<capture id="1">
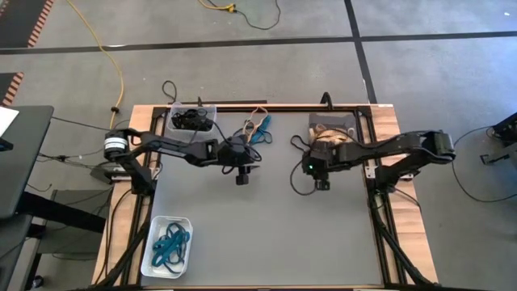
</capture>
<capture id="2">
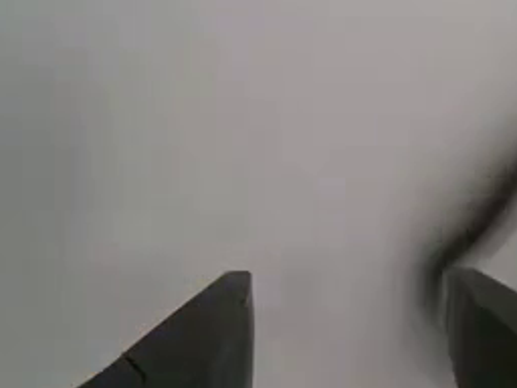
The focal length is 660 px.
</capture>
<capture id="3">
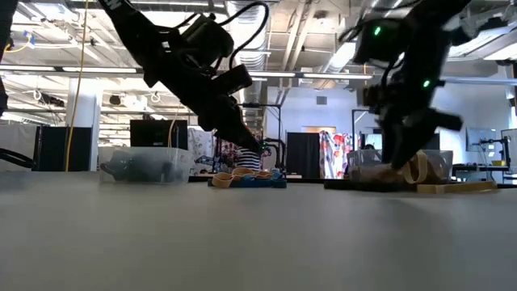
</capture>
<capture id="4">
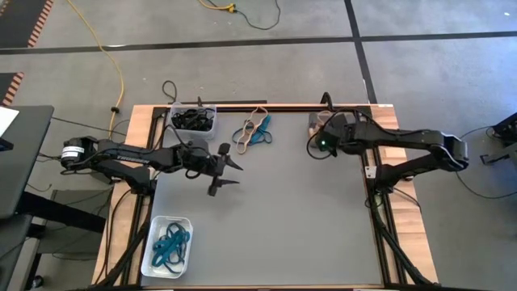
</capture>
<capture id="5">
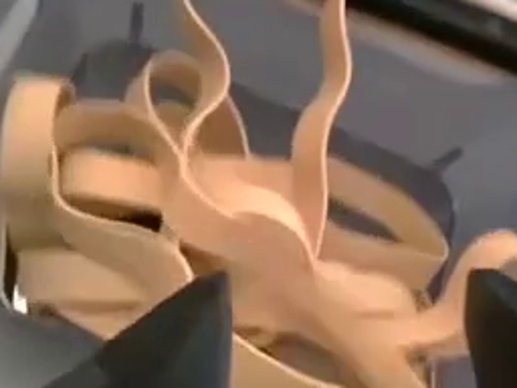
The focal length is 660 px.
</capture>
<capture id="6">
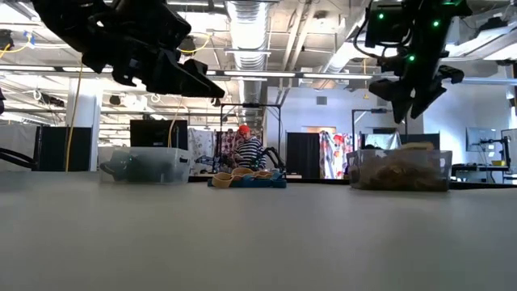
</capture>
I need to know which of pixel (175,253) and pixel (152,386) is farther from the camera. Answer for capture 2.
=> Pixel (175,253).
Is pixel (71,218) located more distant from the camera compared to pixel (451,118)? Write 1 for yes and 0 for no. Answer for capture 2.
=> 0
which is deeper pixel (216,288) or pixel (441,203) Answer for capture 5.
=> Pixel (441,203).
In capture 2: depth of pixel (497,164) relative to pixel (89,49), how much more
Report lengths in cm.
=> 3.1 cm.
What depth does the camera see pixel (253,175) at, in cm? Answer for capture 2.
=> 15.2 cm.
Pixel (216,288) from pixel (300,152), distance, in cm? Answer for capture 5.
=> 13.0 cm.
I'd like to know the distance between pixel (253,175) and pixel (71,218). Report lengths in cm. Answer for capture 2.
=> 4.1 cm.
